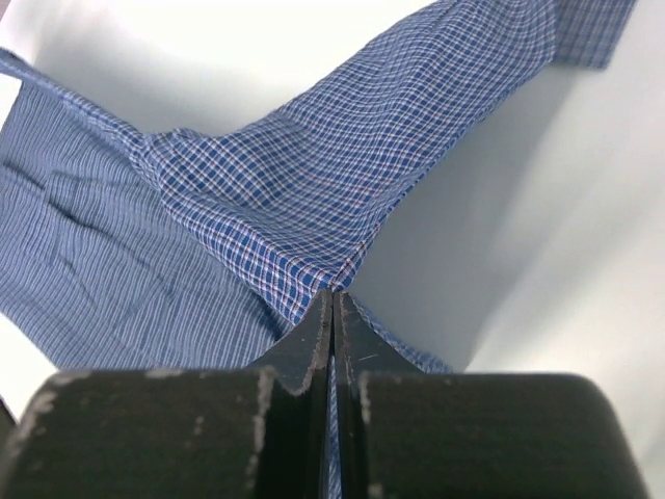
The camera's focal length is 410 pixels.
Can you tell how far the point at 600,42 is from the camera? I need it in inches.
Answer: 11.3 inches
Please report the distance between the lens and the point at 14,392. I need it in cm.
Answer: 48.4 centimeters
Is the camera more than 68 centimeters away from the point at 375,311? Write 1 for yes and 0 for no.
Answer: 0
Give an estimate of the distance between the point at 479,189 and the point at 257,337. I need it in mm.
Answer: 222 millimeters
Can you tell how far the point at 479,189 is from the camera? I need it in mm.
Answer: 310 millimeters
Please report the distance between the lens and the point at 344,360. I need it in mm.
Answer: 84 millimeters
